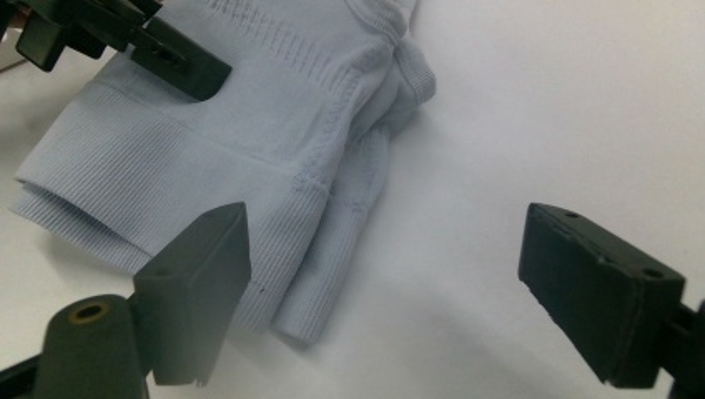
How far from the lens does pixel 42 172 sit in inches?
5.70

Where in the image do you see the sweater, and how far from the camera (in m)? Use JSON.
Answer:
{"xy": [233, 150], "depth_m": 0.160}

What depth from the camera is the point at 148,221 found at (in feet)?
0.49

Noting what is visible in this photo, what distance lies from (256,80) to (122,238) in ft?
0.30

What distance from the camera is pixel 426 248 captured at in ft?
0.50

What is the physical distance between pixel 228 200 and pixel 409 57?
0.11 metres

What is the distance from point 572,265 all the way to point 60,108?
0.30 meters

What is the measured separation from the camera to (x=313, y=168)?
147mm

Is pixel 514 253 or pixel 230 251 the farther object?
pixel 514 253

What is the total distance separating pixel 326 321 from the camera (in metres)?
0.14

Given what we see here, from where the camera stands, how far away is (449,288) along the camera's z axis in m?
0.14

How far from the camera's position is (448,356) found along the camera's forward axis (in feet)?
0.41

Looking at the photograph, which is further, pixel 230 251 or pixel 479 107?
pixel 479 107

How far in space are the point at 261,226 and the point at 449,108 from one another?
128 millimetres

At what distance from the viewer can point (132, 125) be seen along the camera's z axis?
16.1 centimetres

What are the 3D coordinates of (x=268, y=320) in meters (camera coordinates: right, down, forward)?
(-0.031, 0.044, 0.132)

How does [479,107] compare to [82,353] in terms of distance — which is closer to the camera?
[82,353]

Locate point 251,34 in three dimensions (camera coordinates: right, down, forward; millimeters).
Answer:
(-50, -82, 179)
